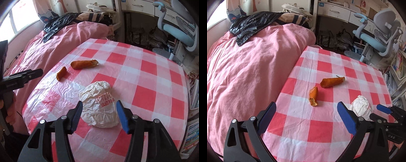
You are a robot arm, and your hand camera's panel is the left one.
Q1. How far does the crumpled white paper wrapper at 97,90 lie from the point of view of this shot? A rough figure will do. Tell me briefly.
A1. 15 cm from the camera.

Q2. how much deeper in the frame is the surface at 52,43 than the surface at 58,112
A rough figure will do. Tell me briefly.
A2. The surface at 52,43 sits 16 cm further back.

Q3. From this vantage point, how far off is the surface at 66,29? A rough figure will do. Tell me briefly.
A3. Its depth is about 41 cm.

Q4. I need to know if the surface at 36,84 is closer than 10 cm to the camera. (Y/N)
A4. N

